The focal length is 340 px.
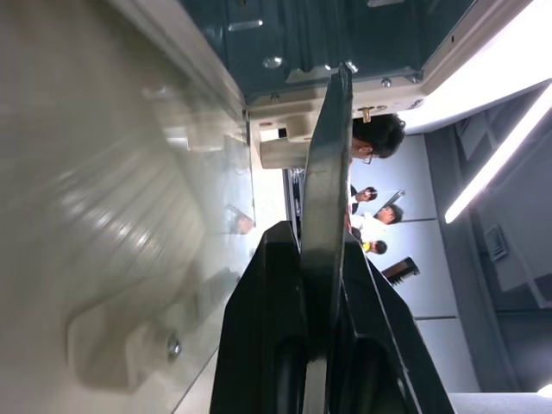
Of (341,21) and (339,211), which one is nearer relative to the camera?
(339,211)

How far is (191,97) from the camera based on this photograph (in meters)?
0.209

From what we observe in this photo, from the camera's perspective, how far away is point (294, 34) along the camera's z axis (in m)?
0.283

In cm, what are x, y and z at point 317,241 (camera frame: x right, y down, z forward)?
(0.8, 0.6, 6.6)

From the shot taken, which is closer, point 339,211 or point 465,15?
point 339,211

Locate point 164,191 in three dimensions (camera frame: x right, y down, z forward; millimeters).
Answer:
(-58, -9, 177)

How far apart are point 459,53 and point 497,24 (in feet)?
0.137

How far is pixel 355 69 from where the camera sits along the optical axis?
0.940 ft

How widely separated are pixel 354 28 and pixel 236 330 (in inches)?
11.22

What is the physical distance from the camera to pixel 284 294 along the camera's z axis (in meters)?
0.065

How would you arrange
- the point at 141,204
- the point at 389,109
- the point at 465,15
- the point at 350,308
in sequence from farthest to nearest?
the point at 389,109
the point at 465,15
the point at 141,204
the point at 350,308

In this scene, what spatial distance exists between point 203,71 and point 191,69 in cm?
1.8

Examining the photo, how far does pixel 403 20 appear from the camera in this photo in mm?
270

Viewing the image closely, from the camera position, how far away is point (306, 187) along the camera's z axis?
69 mm

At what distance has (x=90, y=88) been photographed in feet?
0.421

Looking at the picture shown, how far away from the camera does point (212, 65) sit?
24.5cm

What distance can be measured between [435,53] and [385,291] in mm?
264

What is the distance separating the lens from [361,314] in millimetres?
60

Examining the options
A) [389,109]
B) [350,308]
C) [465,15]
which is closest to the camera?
[350,308]

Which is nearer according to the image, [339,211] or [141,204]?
[339,211]

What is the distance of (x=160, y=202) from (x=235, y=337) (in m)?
0.126

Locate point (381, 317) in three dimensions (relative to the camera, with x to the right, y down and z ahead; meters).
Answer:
(0.019, 0.020, 0.060)
